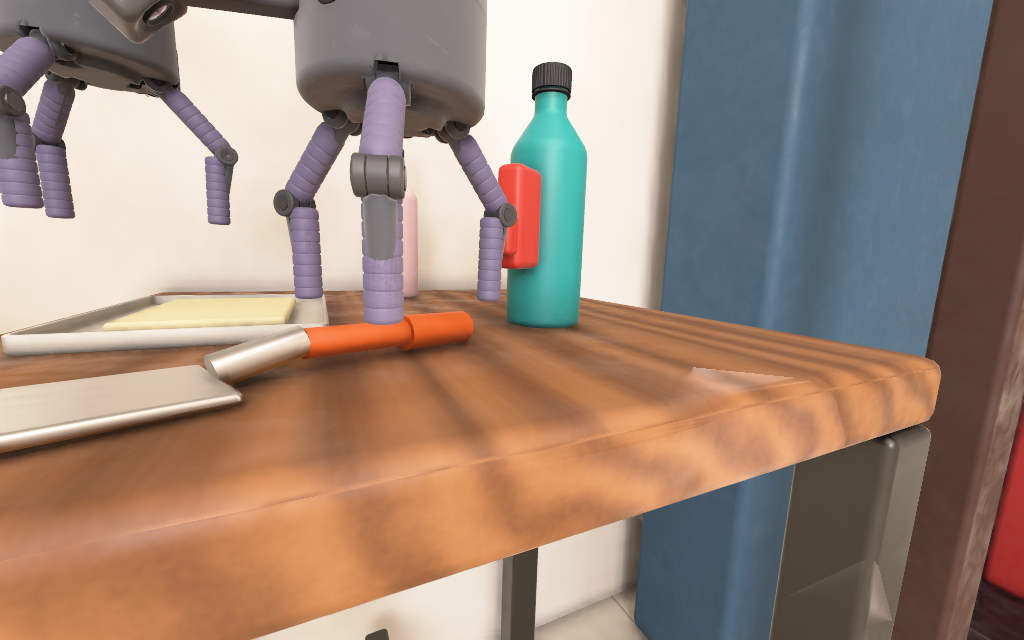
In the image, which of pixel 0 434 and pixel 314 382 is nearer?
pixel 0 434

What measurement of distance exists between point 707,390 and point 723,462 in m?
0.03

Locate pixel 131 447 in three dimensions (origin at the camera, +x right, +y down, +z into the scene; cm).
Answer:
(-11.6, 3.9, 12.3)

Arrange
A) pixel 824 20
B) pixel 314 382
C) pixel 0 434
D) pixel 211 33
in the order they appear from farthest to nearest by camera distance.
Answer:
pixel 824 20
pixel 211 33
pixel 314 382
pixel 0 434

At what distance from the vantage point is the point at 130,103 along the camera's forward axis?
517 millimetres

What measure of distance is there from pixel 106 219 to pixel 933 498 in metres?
1.04

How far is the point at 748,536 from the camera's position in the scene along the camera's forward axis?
708 millimetres

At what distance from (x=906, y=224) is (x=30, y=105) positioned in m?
1.38

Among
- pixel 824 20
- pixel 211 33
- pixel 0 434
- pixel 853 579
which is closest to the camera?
pixel 0 434

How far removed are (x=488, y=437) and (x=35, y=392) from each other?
0.16 meters

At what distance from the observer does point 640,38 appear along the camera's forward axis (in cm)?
83.1

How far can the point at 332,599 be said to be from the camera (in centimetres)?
11.6

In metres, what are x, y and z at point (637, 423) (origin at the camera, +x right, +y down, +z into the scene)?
(0.051, 0.042, 0.163)

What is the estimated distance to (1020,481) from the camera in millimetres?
1058

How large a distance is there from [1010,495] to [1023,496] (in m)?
0.02

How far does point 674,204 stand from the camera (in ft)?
2.63

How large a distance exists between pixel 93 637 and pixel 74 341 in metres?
0.21

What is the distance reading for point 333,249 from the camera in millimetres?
644

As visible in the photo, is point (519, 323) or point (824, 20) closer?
point (519, 323)

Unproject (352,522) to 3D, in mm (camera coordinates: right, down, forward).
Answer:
(-46, 58, 115)

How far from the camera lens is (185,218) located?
55.8 centimetres

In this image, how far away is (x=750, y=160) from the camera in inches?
25.88
